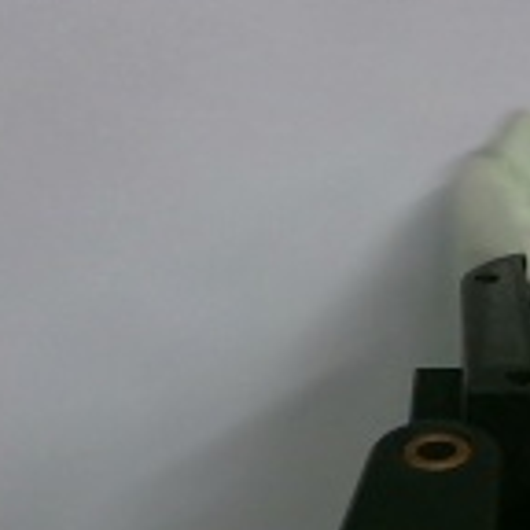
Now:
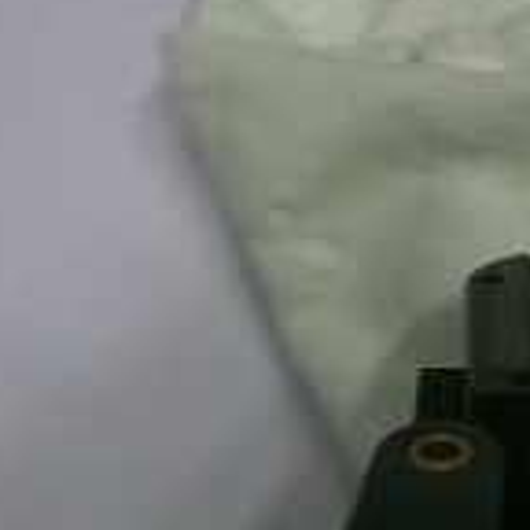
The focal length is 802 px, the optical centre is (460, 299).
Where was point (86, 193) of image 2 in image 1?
[382, 259]
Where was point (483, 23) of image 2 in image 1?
out of view
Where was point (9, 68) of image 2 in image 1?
[341, 154]
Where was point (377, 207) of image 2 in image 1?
out of view
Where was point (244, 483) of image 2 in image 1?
hidden
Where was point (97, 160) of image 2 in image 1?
[393, 237]
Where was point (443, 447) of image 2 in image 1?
on the gripper
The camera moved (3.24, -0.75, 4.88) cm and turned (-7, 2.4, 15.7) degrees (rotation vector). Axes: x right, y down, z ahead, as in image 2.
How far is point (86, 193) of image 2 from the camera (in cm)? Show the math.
Match in image 1: (382, 259)
Lens distortion: small
Corrected for the turn = (382, 259) rotated by (7, -2.4, -15.7) degrees = (326, 188)
Shift in x = 326 - 86 = 240 px
Pixels from centre = 326 - 460 = -134 px
Depth = (focal length * move right - pixels from centre * move ahead) / shift = (802 * 3.24 - (-134) * 4.88) / 240 = (2598.48 - (-653.92)) / 240 = 3252.4 / 240 = 13.6 cm
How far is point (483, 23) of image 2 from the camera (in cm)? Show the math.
Match in image 1: out of view, so can't triangulate
Depth: about 14.2 cm
